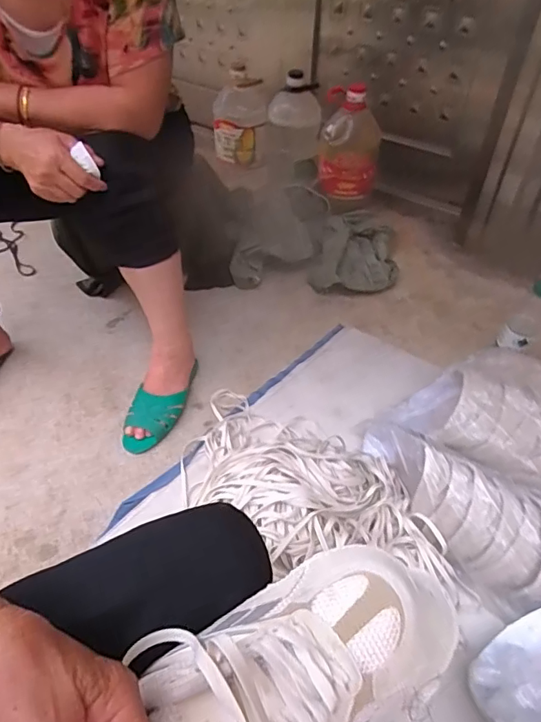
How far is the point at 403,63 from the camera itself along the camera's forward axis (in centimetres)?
133.5

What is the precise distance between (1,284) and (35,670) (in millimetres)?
1233

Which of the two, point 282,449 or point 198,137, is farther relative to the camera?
point 198,137

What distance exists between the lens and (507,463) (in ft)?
2.393

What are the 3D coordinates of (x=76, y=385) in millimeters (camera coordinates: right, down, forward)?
(-396, 51, 1015)

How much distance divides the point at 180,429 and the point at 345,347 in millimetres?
400

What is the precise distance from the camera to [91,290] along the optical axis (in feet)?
4.011

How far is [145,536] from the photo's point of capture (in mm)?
394

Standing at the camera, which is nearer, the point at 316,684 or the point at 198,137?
the point at 316,684

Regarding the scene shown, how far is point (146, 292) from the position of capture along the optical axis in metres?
0.863

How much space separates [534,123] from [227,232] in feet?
2.557

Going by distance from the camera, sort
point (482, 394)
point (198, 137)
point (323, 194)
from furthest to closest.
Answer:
point (198, 137)
point (323, 194)
point (482, 394)

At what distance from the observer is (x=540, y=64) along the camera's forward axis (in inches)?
43.72

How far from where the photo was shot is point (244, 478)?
2.429ft

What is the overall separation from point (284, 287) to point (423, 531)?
2.179 ft

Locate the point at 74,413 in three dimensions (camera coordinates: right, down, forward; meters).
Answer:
(-0.384, 0.103, 0.974)

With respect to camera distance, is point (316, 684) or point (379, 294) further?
point (379, 294)

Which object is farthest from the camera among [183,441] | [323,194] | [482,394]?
[323,194]

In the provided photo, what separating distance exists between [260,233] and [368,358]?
1.399 feet

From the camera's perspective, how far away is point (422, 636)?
1.091 ft

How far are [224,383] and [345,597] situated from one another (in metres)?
0.711

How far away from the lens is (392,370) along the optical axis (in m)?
1.031

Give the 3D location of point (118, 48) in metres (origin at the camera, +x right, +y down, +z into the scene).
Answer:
(-0.221, -0.454, 0.722)
